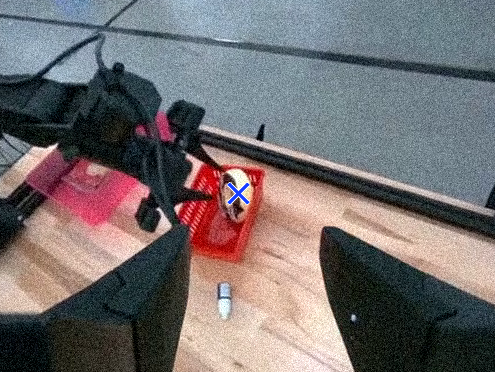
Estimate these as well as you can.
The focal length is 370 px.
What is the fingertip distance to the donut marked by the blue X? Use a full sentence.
The gap between the jaw tips and the donut marked by the blue X is about 446 mm.
